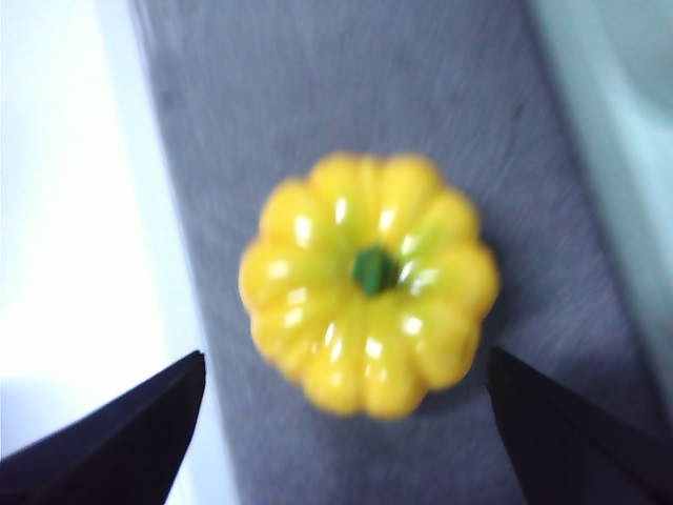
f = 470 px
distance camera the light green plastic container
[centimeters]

12.9 cm from the camera.

